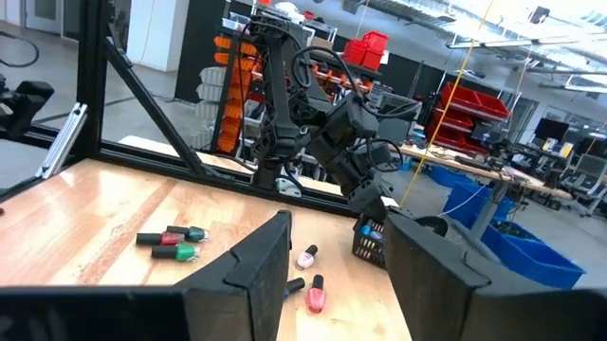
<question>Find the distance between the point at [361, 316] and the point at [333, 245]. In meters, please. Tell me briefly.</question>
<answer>Estimated: 0.163 metres.</answer>
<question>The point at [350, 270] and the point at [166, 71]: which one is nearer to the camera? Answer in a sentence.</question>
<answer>The point at [350, 270] is nearer.</answer>
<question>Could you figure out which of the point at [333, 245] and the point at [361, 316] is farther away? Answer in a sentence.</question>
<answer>That's the point at [333, 245].</answer>
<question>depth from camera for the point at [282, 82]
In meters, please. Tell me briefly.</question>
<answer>Roughly 0.607 metres.</answer>
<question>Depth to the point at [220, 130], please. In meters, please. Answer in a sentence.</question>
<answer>The depth is 2.561 metres.</answer>
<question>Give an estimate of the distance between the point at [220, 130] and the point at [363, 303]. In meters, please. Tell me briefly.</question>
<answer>Looks like 2.329 metres.</answer>
